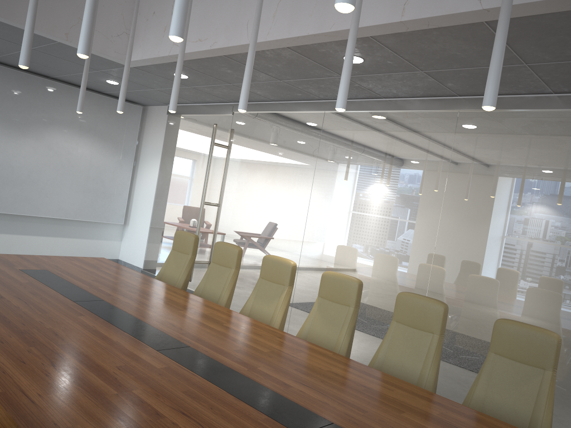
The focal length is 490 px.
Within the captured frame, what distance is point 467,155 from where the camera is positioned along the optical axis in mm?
5605

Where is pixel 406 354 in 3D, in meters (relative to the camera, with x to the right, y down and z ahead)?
(0.95, 1.10, 3.88)

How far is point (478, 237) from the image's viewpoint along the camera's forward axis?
5427mm

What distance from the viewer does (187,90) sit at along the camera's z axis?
8.03 m

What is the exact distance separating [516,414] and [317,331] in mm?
1734

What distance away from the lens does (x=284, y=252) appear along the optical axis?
7330 mm

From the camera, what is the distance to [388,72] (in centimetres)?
524

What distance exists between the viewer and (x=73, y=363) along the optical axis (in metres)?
2.69

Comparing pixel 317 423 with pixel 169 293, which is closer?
pixel 317 423

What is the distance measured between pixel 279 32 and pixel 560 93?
9.43ft

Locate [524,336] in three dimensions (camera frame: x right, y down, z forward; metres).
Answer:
(1.63, 0.84, 3.37)

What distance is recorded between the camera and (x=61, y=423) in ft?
6.69

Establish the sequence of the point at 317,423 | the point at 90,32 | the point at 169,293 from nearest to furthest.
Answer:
the point at 317,423
the point at 90,32
the point at 169,293

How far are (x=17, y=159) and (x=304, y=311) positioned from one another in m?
5.73

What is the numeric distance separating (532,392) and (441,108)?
11.6 feet

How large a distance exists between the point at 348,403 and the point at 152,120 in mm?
8581

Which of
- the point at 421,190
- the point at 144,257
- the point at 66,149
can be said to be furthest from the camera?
the point at 144,257

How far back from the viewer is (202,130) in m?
8.98

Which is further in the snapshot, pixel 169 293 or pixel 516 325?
pixel 169 293

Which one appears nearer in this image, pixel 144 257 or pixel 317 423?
pixel 317 423

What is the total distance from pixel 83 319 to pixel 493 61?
3113 millimetres

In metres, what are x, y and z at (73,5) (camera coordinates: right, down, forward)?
(-2.62, -2.58, 6.12)

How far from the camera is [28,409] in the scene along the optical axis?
6.92 feet
